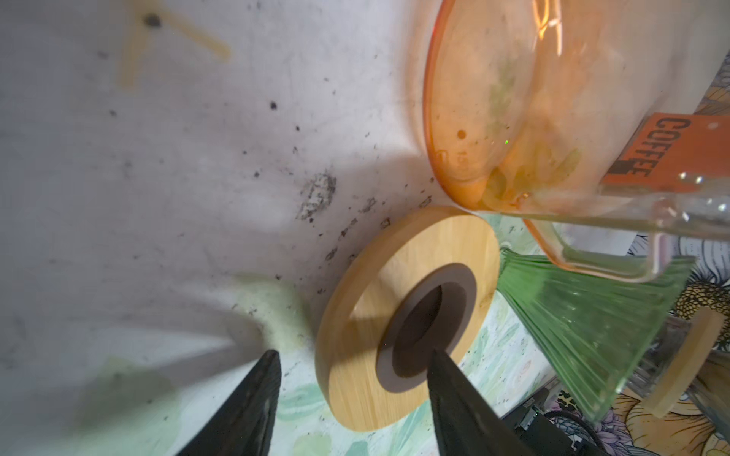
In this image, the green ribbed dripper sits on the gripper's right.
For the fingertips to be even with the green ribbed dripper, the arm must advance 2.5 centimetres.
